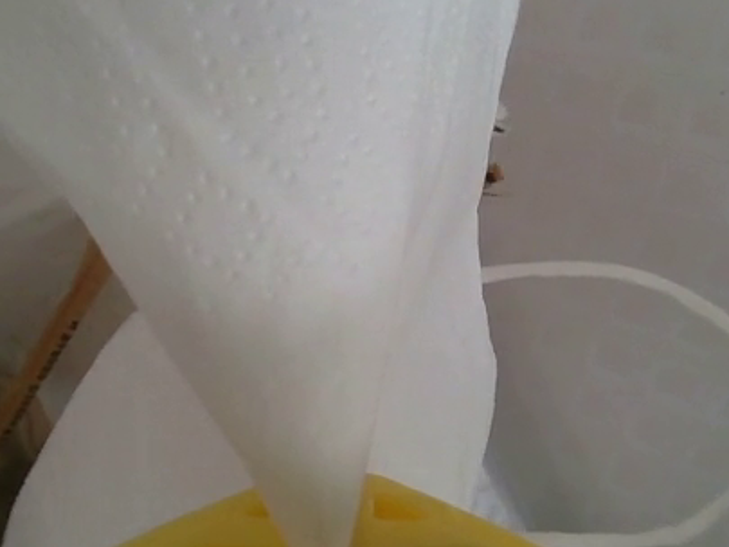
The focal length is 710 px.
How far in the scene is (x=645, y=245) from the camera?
54.4 centimetres

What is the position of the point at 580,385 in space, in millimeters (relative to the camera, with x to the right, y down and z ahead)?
(184, 96, 609)

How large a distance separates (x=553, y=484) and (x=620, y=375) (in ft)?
0.443

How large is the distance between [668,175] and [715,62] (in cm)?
8.1

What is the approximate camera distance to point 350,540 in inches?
2.79

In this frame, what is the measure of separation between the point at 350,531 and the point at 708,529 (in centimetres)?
59.8

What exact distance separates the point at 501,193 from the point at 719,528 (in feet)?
1.049

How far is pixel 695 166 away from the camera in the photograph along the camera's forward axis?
1.664ft

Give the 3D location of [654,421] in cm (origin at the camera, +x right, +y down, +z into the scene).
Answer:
(23.3, 12.0, 57.5)

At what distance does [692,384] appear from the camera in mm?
548

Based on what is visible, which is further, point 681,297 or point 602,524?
point 602,524

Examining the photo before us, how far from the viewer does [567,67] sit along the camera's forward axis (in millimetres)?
545

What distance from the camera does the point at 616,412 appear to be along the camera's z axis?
0.594m

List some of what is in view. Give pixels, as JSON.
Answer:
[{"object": "white napkin", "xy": [279, 170]}, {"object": "wooden stick", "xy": [45, 358]}]

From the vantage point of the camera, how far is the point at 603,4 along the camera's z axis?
1.700 feet

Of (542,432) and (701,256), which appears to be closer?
(701,256)

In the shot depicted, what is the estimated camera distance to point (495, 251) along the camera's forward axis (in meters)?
0.628

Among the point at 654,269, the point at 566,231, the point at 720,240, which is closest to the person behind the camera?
the point at 720,240
